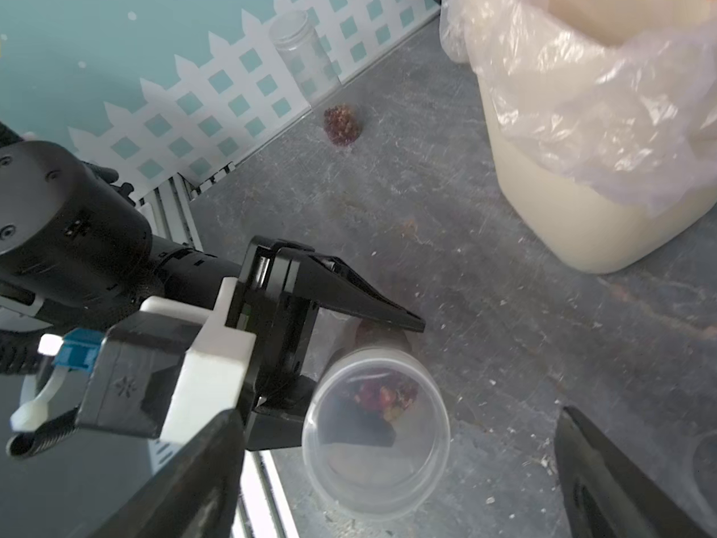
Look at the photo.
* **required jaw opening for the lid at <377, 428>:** 2.1 inches.
